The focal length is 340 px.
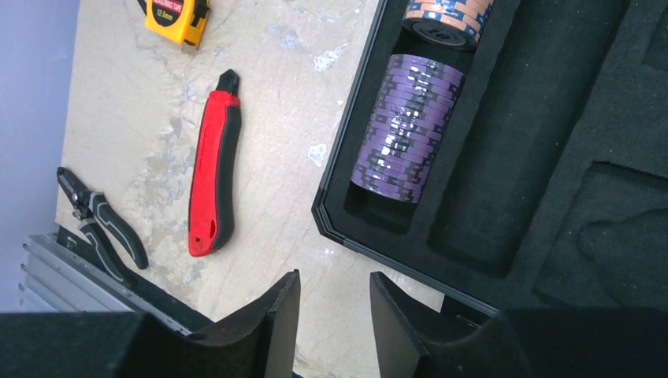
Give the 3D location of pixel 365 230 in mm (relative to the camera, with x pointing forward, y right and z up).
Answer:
(193, 14, -21)

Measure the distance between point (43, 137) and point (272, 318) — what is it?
0.48 m

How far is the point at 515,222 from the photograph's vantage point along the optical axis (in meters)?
0.18

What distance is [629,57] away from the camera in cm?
13.9

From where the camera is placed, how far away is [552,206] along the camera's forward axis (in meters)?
0.15

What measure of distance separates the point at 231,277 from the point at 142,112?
19.3 centimetres

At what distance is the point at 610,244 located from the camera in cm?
16.2

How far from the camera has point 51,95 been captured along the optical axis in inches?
15.75

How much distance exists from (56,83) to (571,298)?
0.54 m

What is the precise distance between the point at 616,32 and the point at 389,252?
0.464 feet

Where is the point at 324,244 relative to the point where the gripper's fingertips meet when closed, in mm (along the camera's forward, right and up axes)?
(118, -10, -4)

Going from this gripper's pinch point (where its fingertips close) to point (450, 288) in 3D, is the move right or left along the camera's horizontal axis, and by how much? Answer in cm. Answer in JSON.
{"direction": "right", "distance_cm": 5.9}

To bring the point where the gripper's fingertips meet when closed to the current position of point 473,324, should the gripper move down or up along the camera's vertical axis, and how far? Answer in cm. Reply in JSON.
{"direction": "down", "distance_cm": 3.3}

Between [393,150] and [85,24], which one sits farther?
[85,24]

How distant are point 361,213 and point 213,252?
160 millimetres

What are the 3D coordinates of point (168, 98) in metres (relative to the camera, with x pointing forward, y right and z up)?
(0.328, -0.166, 0.091)

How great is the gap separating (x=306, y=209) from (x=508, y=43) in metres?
0.17

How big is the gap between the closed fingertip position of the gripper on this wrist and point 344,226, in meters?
0.06

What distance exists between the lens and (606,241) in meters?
0.16

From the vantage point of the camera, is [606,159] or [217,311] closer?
[606,159]

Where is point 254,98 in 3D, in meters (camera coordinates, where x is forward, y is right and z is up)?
(0.284, -0.071, 0.079)

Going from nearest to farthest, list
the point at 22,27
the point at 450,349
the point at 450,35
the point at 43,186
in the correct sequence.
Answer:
1. the point at 450,349
2. the point at 450,35
3. the point at 22,27
4. the point at 43,186

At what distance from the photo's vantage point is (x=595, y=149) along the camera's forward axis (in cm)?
14.5

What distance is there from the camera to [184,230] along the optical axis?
0.33 meters

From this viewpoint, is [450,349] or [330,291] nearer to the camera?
[450,349]

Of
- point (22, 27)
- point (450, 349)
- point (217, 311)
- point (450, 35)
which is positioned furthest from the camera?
point (22, 27)

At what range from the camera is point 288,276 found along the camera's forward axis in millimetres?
135
